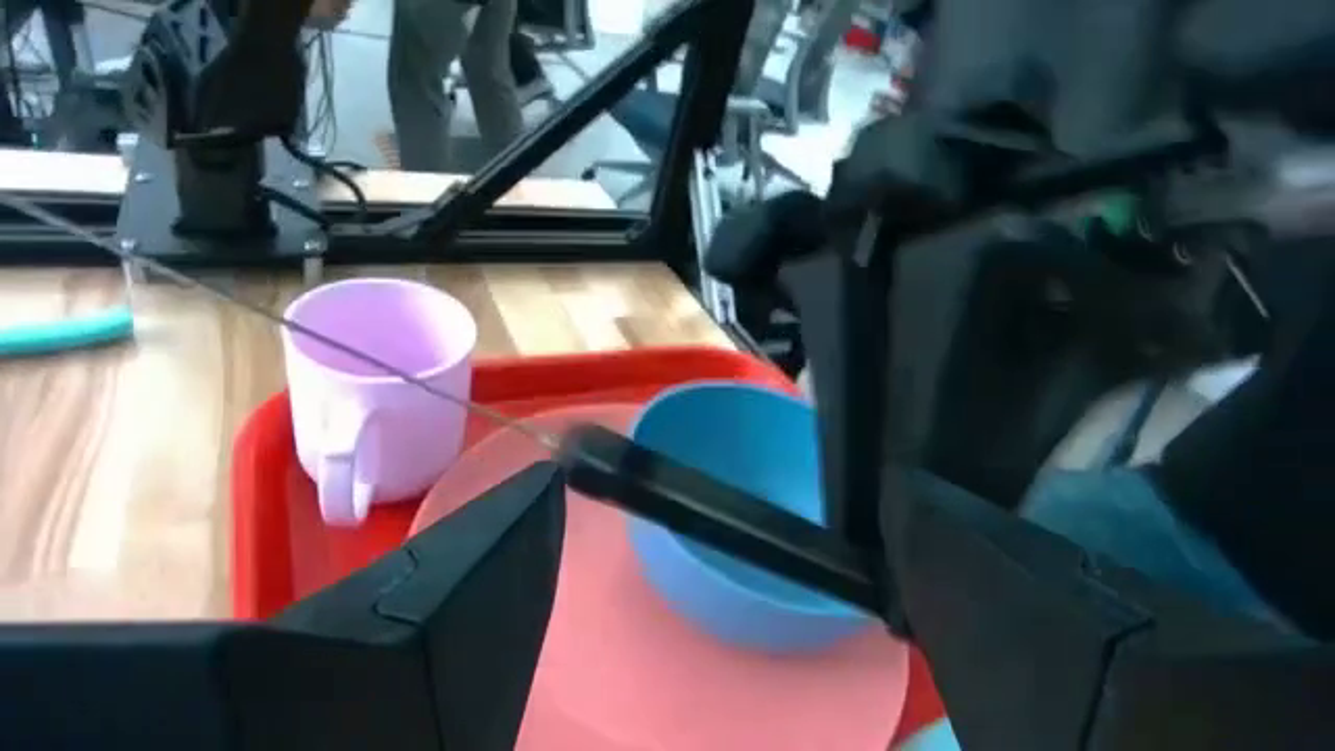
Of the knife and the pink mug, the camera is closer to the knife.
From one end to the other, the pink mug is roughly 11 centimetres.
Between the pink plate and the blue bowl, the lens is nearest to the pink plate.
